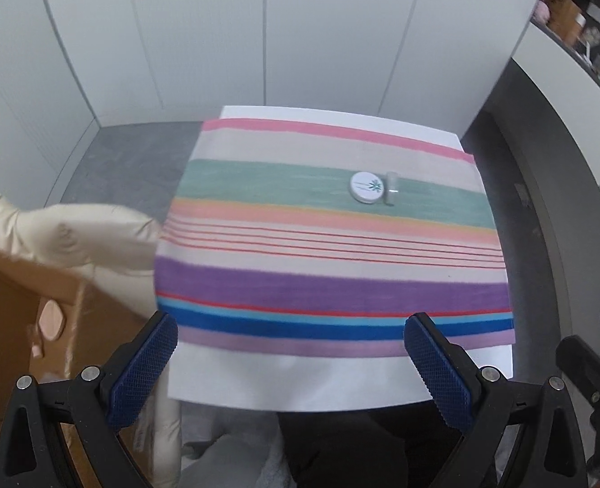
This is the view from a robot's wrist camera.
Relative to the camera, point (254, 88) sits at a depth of 37.5 inches.
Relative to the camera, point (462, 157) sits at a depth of 20.6 inches.
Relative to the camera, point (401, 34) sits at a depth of 27.1 inches.
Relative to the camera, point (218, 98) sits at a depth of 39.4 inches.
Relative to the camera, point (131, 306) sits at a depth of 14.9 inches.
